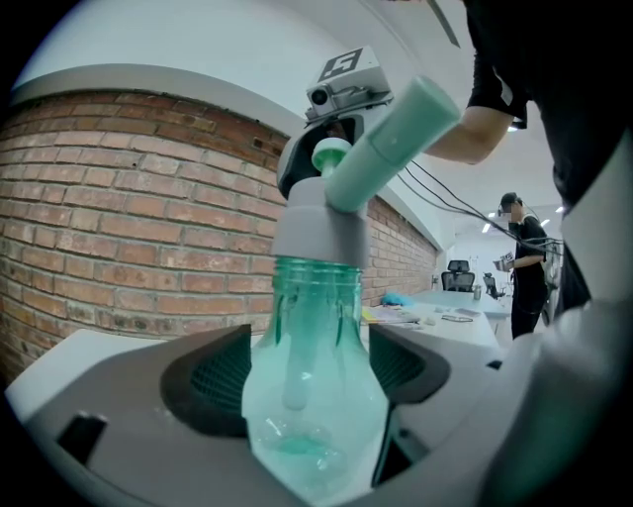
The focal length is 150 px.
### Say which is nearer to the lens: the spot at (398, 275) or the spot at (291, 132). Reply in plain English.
Pretty sure it's the spot at (291, 132).

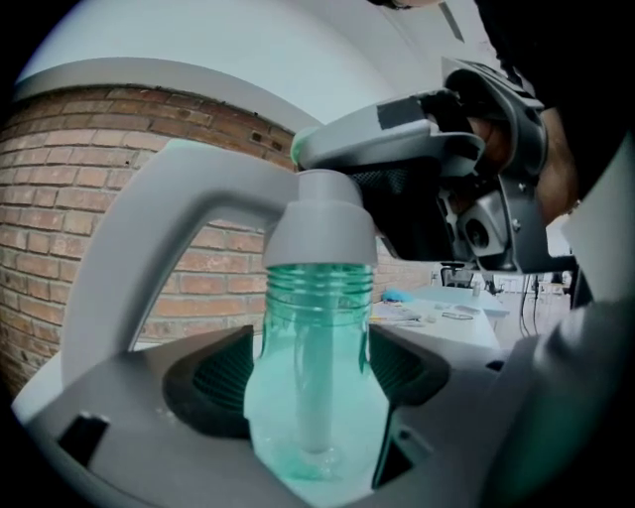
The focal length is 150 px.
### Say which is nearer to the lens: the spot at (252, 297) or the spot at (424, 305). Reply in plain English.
Pretty sure it's the spot at (252, 297).

